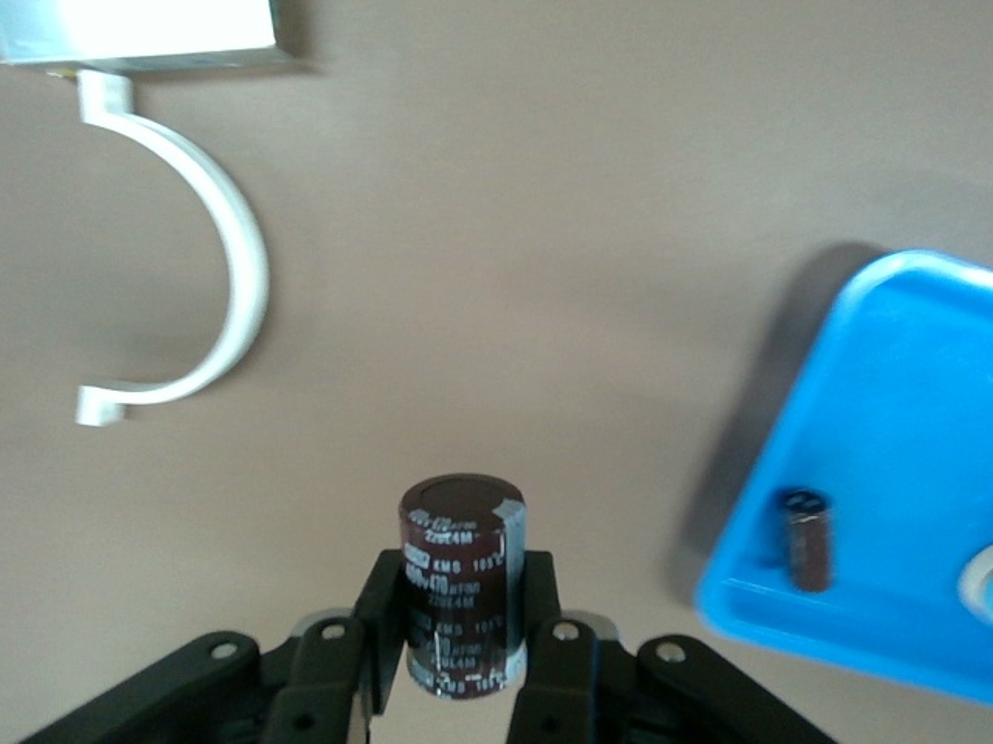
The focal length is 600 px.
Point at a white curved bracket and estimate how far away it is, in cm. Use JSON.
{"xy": [104, 93], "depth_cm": 30.8}
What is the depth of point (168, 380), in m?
0.370
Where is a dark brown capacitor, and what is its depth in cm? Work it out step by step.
Position in the image: (809, 512)
Edge pixels: (805, 490), (811, 590)
Span in pixels = sqrt((811 - 805)^2 + (590 - 490)^2) = 100 px
Actual span ≈ 6.4 cm
Distance from the camera = focal length * actual span / span in pixels = 600 * 6.4 / 100 = 38.4 cm
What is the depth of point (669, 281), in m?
0.351
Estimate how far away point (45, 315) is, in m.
0.360
